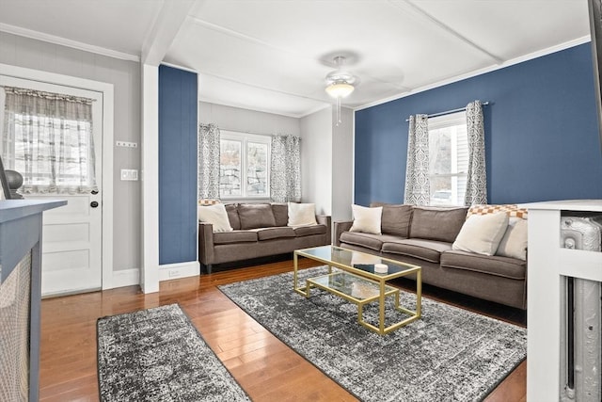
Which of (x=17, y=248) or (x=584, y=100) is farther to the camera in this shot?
(x=584, y=100)

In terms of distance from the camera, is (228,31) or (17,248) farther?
(228,31)

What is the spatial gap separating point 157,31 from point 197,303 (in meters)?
2.44

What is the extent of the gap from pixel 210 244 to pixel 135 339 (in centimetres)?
174

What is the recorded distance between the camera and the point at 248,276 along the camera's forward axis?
368cm

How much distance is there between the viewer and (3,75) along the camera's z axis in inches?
107

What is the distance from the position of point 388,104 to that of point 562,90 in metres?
2.23

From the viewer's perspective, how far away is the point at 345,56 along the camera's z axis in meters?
3.31

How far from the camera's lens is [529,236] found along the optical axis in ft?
3.80

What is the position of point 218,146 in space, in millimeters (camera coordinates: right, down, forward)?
(-1355, -898, 4930)

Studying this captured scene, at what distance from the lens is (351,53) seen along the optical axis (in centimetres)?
323

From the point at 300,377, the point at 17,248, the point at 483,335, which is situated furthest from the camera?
the point at 483,335

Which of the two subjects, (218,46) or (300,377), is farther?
(218,46)

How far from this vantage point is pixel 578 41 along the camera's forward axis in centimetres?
288

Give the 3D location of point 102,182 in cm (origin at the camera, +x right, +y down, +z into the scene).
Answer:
(-212, -20, 318)

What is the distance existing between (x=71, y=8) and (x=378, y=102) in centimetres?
401

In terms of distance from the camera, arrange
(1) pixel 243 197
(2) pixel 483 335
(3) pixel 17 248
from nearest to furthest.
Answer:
(3) pixel 17 248 < (2) pixel 483 335 < (1) pixel 243 197

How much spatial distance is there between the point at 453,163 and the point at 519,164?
2.59 feet

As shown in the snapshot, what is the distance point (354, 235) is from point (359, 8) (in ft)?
8.70

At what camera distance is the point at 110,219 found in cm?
322

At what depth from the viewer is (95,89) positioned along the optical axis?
3121 millimetres

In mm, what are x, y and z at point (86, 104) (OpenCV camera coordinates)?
(-2236, -1008, 3115)

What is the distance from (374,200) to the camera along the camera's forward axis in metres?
5.07
